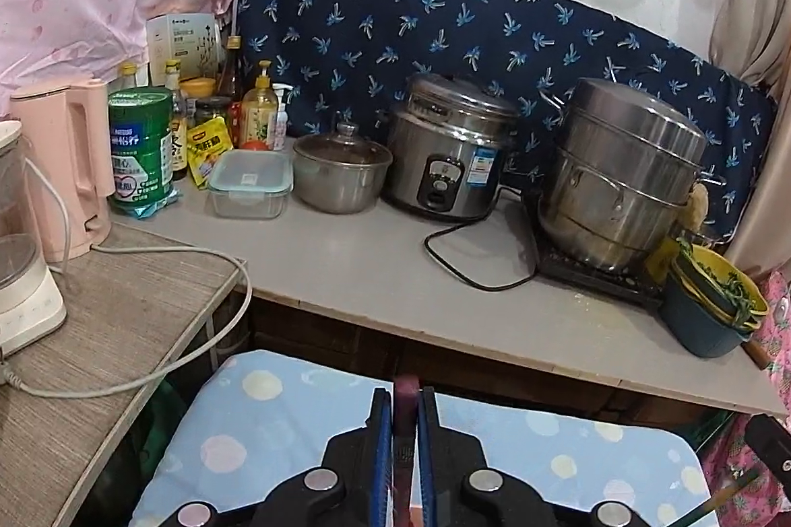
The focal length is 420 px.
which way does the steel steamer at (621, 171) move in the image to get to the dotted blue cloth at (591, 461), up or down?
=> down
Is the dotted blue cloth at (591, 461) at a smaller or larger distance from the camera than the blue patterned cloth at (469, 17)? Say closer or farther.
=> closer
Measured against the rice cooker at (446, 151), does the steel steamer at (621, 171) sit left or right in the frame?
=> right
